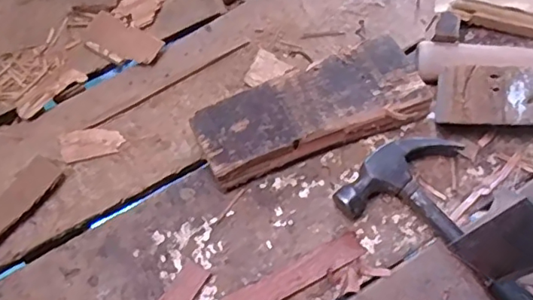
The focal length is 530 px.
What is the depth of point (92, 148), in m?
0.530
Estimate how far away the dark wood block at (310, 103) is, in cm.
52.4
